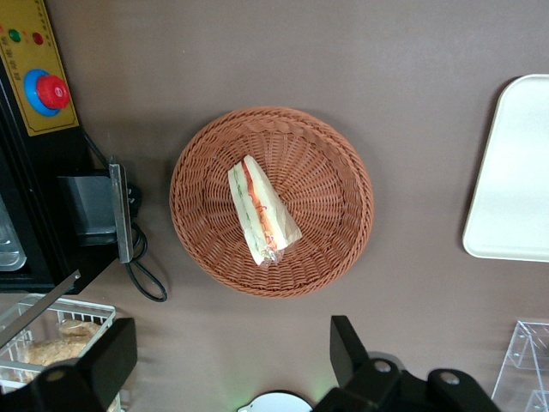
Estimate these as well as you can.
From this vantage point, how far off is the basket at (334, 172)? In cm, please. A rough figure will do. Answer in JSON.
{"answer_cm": 49}
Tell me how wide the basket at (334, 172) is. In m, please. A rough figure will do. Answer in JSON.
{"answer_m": 0.29}
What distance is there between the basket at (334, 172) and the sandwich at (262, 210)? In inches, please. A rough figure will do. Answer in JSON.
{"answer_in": 5}
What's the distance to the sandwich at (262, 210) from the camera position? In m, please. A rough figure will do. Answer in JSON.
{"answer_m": 0.44}
